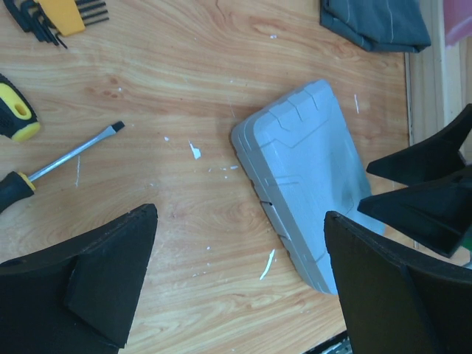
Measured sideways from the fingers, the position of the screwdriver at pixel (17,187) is 0.134 m to the left.
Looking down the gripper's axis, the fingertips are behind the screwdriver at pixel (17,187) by 0.021 m.
